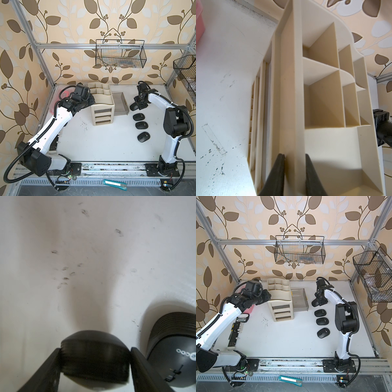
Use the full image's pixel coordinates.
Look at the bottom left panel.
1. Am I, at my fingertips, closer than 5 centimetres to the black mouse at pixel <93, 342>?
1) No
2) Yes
2)
